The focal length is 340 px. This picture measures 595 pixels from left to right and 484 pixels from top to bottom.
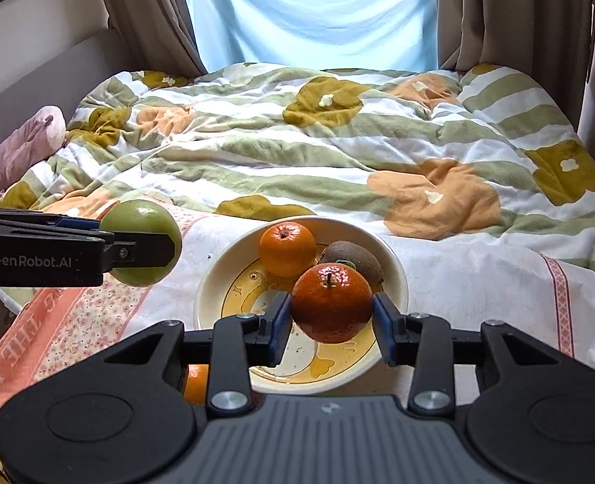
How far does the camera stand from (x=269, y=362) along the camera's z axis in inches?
3.85

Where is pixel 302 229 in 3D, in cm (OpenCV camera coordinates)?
(0.5, -1.3, 34.7)

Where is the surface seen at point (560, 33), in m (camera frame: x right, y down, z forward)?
(0.917, -0.727, 0.775)

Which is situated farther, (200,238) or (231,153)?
(231,153)

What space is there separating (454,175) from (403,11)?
911 millimetres

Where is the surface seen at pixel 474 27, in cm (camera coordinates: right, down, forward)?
(55.6, -68.2, 83.5)

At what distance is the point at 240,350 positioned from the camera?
0.08 metres

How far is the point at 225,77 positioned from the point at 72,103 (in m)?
0.69

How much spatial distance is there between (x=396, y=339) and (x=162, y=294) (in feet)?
1.12

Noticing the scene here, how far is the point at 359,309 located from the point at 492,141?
0.75m

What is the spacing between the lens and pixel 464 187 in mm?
637

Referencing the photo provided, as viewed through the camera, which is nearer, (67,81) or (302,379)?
(302,379)

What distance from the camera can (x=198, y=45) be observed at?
1503mm

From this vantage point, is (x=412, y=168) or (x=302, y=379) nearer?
(x=302, y=379)

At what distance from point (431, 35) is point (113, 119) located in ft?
4.24

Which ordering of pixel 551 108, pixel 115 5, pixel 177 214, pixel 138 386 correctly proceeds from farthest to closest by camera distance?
pixel 115 5
pixel 551 108
pixel 177 214
pixel 138 386

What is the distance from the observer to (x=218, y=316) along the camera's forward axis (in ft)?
1.08

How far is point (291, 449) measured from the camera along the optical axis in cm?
4.8

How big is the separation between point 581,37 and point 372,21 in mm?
856

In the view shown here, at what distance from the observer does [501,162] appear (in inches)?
25.31

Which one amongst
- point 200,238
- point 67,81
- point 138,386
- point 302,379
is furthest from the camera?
point 67,81

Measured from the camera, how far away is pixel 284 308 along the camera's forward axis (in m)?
0.12

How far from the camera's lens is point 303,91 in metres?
1.01
